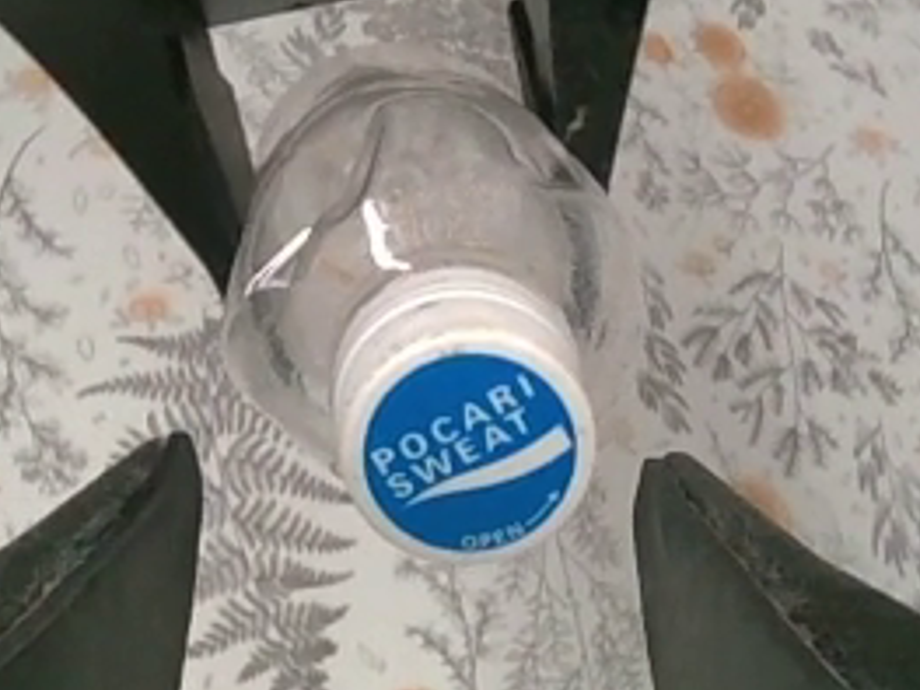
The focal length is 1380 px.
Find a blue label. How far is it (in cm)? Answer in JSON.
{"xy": [473, 439], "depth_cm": 15.3}
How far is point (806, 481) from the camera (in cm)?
57.3
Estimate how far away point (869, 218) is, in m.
0.667
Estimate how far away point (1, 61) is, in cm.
57.6
